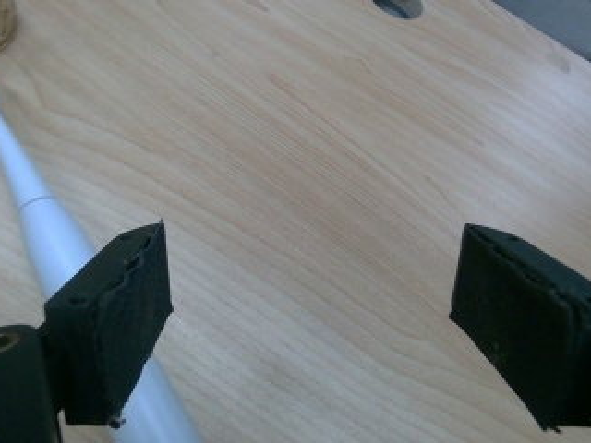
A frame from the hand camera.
what is distance between the toothbrush at (26, 198) and the surface at (47, 340)
No need to be exact.
It comes to 5 inches.
is the toothbrush at (26, 198) behind the surface at (98, 130) depth-wise
True or false?
false
Range to the surface at (235, 220)? No need to be exact.
8 inches or so.
From where this photo was taken, how far away is the surface at (274, 298)? No need to be exact.
Looks like 7 inches.
What's the distance from my viewpoint to the surface at (536, 403)? No need to be exact.
About 3 inches.
In this picture, how far from the camera is the surface at (318, 93)? No need to be exact.
10 inches from the camera.
quick q: the surface at (47, 340) farther from cam than the surface at (98, 87)? True or false?
false
